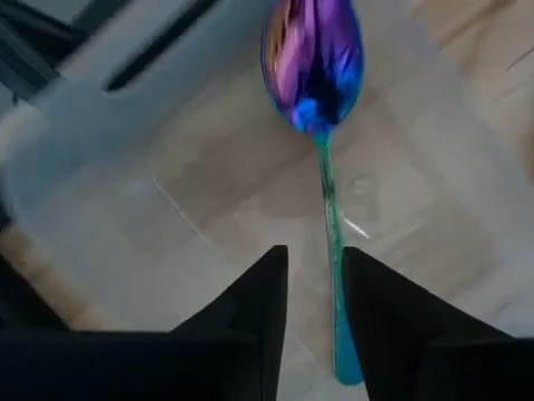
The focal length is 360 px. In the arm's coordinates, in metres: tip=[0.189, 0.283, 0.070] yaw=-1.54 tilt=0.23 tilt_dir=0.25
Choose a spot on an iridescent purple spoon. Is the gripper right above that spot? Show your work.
Iridescent purple spoon: pixel (313, 67)
Where the gripper would land: (316, 221)
Error right in the image ≈ -0.002 m
Error up in the image ≈ 0.067 m
Image right, in the arm's axes = (cos(yaw), sin(yaw)) = (cos(-1.54), sin(-1.54)) = (0.031, -1.000)
Image up, in the arm's axes = (-sin(yaw), cos(yaw)) = (1.000, 0.031)
Move = error right × image right + error up × image up = -0.002 × (0.031, -1.000) + 0.067 × (1.000, 0.031) = (0.067, 0.004) m
Target = tip + move = (0.189, 0.283) + (0.067, 0.004) = (0.256, 0.287) m
Length of the move = √(0.067² + 0.004²) = 0.067 m
Lined up (within 0.02 m)? 0.067 ≥ 0.02, so no
